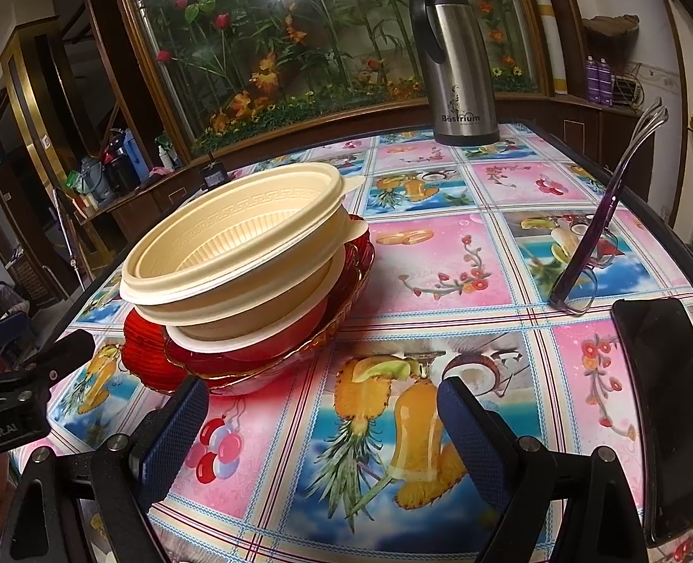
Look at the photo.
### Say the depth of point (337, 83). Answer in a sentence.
I'd estimate 117.3 cm.

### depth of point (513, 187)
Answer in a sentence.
I'd estimate 31.7 cm.

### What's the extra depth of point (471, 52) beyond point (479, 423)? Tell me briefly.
by 28.6 cm

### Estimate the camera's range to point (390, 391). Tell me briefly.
Close to 16.6 cm.

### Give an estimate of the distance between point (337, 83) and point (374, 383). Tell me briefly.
Best guess: 137.8 cm.

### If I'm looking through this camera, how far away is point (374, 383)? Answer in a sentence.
It's about 17.2 cm away.

